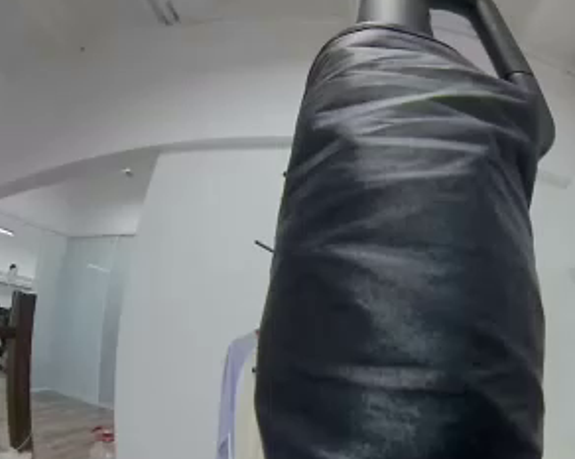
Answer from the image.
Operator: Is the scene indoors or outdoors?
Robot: Indoors, in a room
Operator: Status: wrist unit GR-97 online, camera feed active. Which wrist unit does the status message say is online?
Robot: The status message says wrist unit GR-97 is online.
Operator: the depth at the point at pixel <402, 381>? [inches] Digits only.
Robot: 1.9
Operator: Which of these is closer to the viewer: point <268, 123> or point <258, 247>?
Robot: point <258, 247>
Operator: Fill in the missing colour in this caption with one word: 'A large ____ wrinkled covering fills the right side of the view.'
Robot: Black
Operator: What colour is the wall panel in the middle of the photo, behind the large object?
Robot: The wall panel is white.
